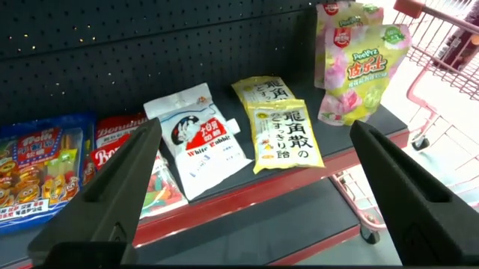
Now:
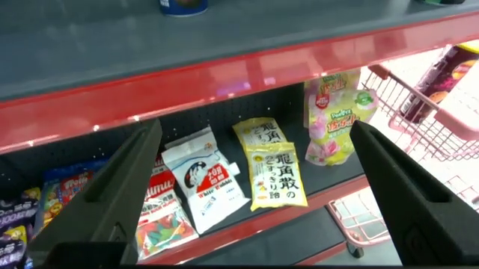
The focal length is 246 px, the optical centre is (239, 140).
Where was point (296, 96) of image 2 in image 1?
[304, 52]
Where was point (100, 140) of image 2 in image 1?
[70, 91]
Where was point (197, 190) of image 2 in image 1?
[187, 147]
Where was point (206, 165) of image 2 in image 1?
[198, 120]
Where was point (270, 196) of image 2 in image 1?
[278, 155]
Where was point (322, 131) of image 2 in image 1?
[341, 78]
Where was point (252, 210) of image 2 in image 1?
[255, 172]
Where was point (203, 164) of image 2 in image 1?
[196, 119]
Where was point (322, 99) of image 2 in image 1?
[342, 34]
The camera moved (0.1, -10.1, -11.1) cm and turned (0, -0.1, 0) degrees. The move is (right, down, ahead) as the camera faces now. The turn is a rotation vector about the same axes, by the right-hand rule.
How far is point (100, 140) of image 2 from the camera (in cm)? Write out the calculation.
Same point in image 1: (70, 91)
Lens distortion: small
Corrected for the turn = (70, 91) rotated by (0, 0.1, 0) degrees = (71, 91)
Parallax in y = 91 - 140 = -49 px
Pixels from centre = 91 - 140 = -49 px
Depth = (focal length × move down - pixels from centre × move ahead) / parallax = (246 × (-10.1) - (-49) × (-11.1)) / (-49) = (-2484.6 - 543.9) / (-49) = -3028.5 / (-49) = 61.8 cm
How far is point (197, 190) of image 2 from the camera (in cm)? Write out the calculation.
Same point in image 1: (187, 147)
Lens distortion: small
Corrected for the turn = (187, 147) rotated by (0, 0.1, 0) degrees = (187, 147)
Parallax in y = 147 - 190 = -43 px
Pixels from centre = 147 - 140 = 7 px
Depth = (focal length × move down - pixels from centre × move ahead) / parallax = (246 × (-10.1) - 7 × (-11.1)) / (-43) = (-2484.6 - (-77.7)) / (-43) = -2406.9 / (-43) = 56.0 cm
